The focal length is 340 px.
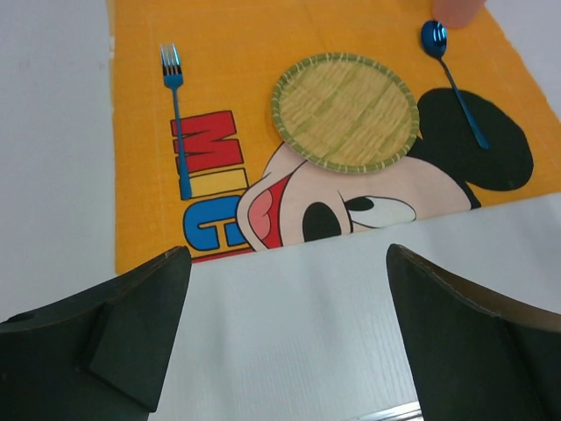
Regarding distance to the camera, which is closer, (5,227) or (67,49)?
(5,227)

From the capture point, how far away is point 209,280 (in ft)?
1.096

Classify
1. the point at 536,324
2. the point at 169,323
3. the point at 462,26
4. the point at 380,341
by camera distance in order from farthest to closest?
the point at 462,26
the point at 380,341
the point at 169,323
the point at 536,324

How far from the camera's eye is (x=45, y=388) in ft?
0.212

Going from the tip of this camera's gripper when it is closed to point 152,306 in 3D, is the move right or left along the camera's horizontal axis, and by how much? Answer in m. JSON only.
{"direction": "left", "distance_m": 0.044}

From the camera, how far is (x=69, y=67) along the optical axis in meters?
0.428

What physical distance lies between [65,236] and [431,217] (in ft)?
1.267

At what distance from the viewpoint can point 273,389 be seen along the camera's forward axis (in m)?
0.300

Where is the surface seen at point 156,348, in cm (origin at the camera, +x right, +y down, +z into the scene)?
(-4.3, 4.6, 11.4)

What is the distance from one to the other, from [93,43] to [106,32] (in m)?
0.025

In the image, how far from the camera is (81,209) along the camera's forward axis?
353mm

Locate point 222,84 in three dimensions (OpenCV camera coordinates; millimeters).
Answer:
(-80, -160, 432)

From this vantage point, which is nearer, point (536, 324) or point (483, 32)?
point (536, 324)

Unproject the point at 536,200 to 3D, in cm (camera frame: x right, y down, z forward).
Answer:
(29.8, -1.3, 40.0)

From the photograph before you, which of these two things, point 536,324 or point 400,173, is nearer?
point 536,324

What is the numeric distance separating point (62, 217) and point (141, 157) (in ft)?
0.330

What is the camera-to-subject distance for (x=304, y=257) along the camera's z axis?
0.351m

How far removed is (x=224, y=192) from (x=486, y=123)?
0.348 m

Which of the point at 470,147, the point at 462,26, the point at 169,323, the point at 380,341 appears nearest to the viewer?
the point at 169,323

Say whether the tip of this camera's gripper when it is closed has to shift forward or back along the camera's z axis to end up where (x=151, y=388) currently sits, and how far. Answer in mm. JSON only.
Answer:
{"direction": "back", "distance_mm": 40}

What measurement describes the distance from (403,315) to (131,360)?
0.309 feet

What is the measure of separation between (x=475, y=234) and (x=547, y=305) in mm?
97

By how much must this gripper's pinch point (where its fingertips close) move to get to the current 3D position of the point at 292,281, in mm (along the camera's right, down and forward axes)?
(6, 50, 191)

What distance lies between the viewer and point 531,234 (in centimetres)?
38.1

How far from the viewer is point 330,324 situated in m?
0.326

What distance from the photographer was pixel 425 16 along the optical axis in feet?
1.698

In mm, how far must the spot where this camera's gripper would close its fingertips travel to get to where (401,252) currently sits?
47
